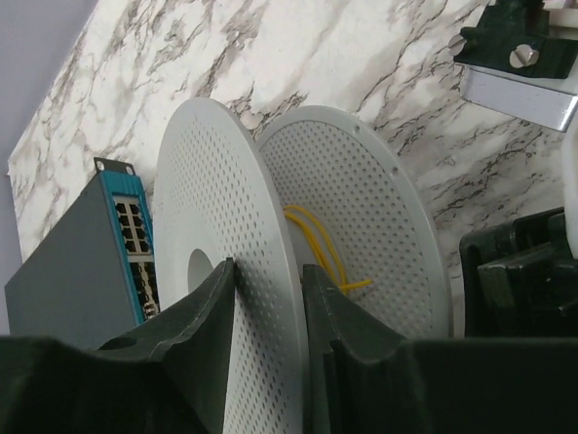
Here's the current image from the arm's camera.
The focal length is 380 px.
Point <130, 75> sits 0.437 m from the camera.
Of point <219, 345> and point <287, 129>, the camera is farther from point <287, 129>.
Between point <384, 27> and point <42, 151>, the nearer to the camera turns out to be point <384, 27>.
Point <293, 22> appears at a camera distance of 0.296 m.
Looking through the camera, point <13, 246> is about 0.653 m away.
As the crow flies, point <293, 22> to point <287, 129> is 0.136 m.
